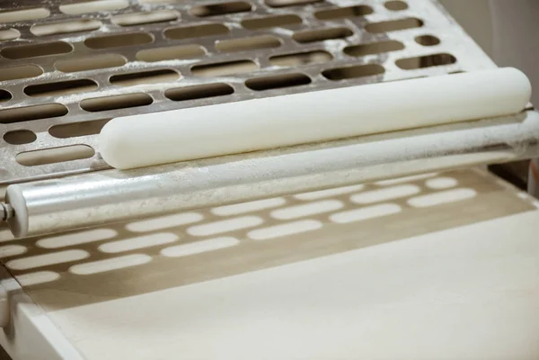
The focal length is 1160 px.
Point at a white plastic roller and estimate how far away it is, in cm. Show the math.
Location: (312, 118)
Edges: (100, 147), (527, 89)
Apparent span = √((527 − 100)² + (147 − 89)²) = 431 px
Real span ≈ 50.0 cm
Distance from the camera = focal length × real span ÷ apparent span = 1160 × 50.0 ÷ 431 = 134.6 cm
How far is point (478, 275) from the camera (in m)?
1.332
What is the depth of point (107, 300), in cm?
128.0
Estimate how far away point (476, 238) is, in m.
1.413
